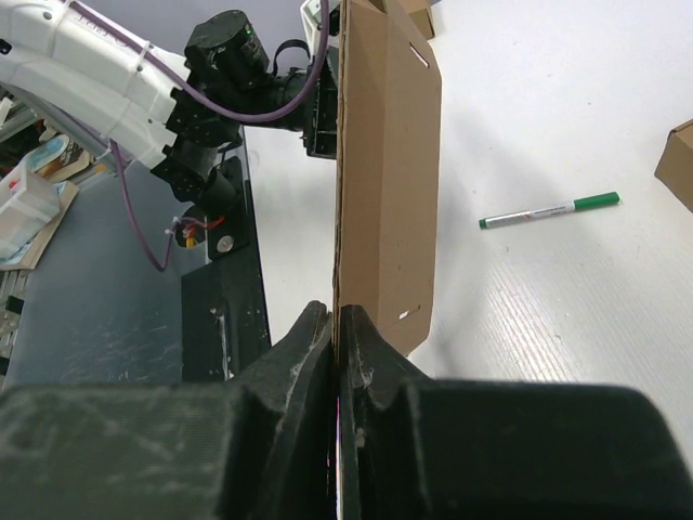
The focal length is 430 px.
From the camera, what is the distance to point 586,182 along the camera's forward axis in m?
0.466

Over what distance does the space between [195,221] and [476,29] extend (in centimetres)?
54.2

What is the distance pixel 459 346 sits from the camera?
436 millimetres

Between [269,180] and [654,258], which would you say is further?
[269,180]

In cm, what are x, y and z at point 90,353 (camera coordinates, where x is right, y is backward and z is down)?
(-39.3, -65.4, 15.0)

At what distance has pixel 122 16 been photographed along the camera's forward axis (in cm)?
70.8

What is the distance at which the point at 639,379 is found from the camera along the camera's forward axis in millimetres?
362

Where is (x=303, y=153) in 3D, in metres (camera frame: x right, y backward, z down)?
(-0.064, -0.681, -0.166)

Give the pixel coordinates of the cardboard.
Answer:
[384,163]

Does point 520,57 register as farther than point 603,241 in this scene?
Yes

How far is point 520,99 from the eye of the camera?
1.836 ft

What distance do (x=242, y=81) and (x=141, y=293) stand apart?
406 millimetres

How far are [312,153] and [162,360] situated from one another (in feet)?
1.223

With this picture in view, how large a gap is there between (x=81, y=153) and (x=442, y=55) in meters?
0.795

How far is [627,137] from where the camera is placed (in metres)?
0.473

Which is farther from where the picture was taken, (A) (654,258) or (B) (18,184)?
(B) (18,184)

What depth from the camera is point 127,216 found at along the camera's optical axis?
0.796 m

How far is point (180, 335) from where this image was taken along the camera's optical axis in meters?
0.595
